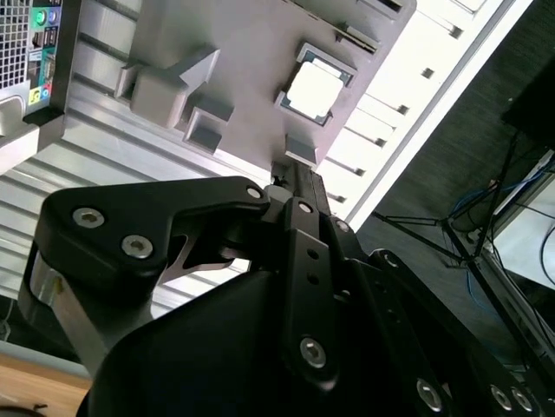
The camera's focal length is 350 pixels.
distance from the surface at <114, 56> to the surface at <202, 73> is roughly 10.6 cm
The distance from the camera to the surface at <309, 180> comes out to 15.4 cm.
Of the pair the surface at <17, 275> and the surface at <235, 340>, the one farther out is the surface at <17, 275>.
The distance from the surface at <235, 340> to the surface at <388, 239> is 148.5 cm.
From the viewpoint of this photo, the surface at <202, 73> is 29.7 cm away.
Going straight from the surface at <297, 95> to the surface at <309, 180> covers 19.4 cm.
Of the pair the surface at <297, 95> and the surface at <388, 239>, the one farther out is the surface at <388, 239>.
The image puts the surface at <114, 56> at a depth of 33.4 cm.
